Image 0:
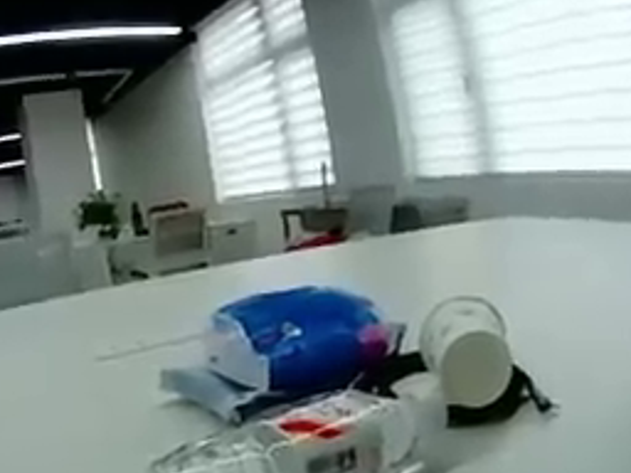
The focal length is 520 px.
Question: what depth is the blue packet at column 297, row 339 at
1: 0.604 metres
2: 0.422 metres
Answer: 2

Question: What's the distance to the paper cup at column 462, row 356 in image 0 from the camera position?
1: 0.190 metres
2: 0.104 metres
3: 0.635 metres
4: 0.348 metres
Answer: 4

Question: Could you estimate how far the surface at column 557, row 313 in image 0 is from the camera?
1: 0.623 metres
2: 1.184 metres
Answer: 1

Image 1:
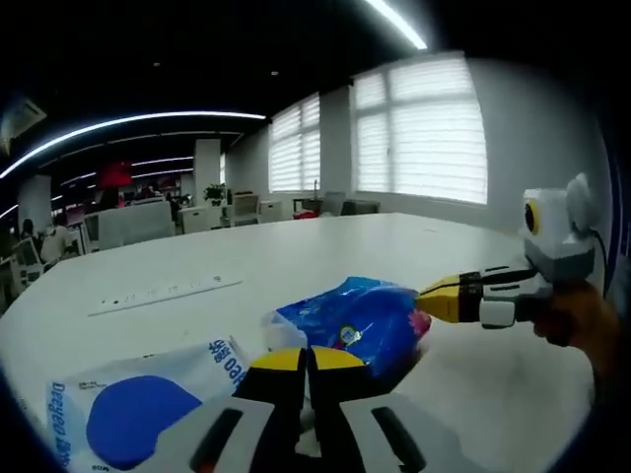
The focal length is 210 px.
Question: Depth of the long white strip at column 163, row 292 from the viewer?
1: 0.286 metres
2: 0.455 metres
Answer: 1

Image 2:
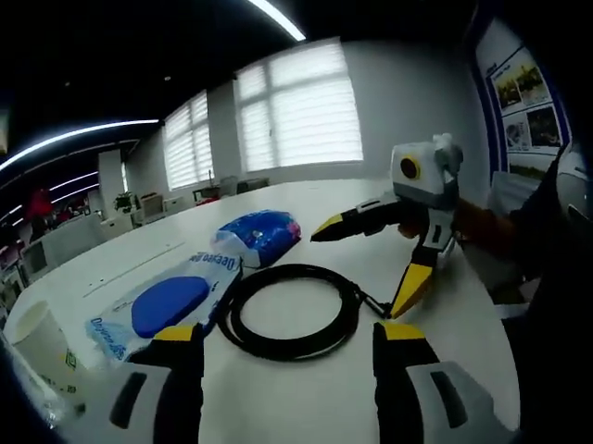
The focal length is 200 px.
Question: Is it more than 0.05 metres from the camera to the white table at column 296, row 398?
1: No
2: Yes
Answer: 2

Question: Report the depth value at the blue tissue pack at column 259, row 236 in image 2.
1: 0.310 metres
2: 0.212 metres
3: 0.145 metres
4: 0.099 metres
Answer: 1

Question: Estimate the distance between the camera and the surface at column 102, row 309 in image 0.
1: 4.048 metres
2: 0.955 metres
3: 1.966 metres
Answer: 2

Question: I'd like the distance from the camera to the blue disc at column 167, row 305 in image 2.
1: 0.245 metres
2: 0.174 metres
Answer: 2

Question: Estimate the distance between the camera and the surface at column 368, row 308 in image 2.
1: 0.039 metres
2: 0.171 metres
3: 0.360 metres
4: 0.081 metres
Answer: 2

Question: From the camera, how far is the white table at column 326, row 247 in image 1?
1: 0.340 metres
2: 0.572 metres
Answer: 2

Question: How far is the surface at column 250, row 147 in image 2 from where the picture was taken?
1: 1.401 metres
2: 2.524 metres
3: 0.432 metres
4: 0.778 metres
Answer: 2

